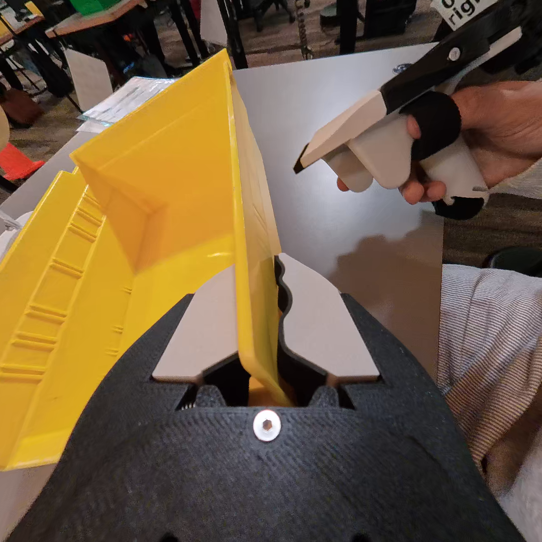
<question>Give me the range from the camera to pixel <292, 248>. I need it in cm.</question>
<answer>24.8 centimetres from the camera.</answer>
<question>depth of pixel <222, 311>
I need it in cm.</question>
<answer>The depth is 8.6 centimetres.</answer>
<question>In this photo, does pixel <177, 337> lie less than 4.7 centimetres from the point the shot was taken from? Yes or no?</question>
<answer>No</answer>
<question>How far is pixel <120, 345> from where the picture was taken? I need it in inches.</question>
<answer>Pixel <120, 345> sits about 8.9 inches away.</answer>
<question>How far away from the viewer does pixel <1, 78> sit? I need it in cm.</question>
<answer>It's 338.7 centimetres away.</answer>
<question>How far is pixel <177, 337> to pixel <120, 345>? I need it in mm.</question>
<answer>Straight line: 197 millimetres.</answer>
